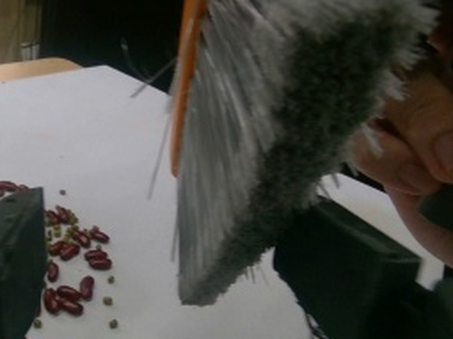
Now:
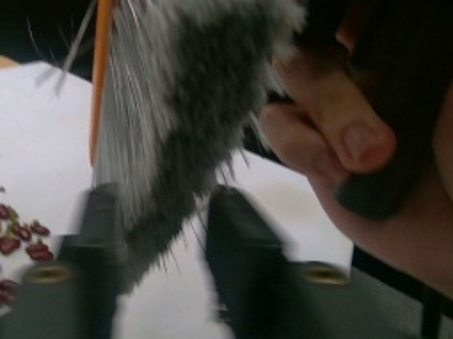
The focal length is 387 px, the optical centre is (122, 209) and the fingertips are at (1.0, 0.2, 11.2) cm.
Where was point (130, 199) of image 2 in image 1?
[224, 210]
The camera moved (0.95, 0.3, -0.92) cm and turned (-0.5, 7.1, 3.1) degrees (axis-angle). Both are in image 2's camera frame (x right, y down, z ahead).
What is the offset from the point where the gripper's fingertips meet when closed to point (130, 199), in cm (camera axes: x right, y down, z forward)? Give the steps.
Same point in image 1: (224, 210)
Lens distortion: small
Without the rotation = (224, 210) rotated by (0.5, -7.1, -3.1) degrees = (174, 203)
Shift in x = 174 - 130 = 44 px
Pixels from centre = 174 - 122 = 52 px
Depth = (focal length * move right - pixels from centre * move ahead) / shift = (387 * 0.95 - 52 * (-0.92)) / 44 = (367.65 - (-47.84)) / 44 = 415.49 / 44 = 9.4 cm
Right of the camera = (x - centre x) * depth / focal length = (130 - 122) * 9.4 / 387 = 0.2 cm
Down from the camera = (y - centre y) * depth / focal length = (199 - 209) * 9.4 / 387 = -0.2 cm
From the fingertips = (right, down, depth) - fingertips = (0.2, -0.2, 9.4) - (1.0, 0.2, 11.2) = (-0.8, -0.4, -1.8) cm
Between the fingers? yes
